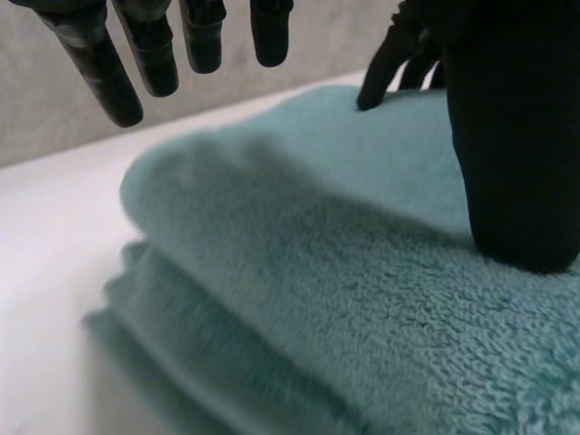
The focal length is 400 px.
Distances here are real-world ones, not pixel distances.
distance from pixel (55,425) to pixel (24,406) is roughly three centimetres
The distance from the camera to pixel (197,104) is sixty-six centimetres.
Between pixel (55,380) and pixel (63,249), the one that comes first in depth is pixel (55,380).
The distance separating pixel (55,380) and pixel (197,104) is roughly fifty centimetres.
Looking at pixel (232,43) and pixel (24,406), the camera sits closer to pixel (24,406).
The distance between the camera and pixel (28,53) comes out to fifty-two centimetres.
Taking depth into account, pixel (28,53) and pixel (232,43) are twenty-nine centimetres apart.
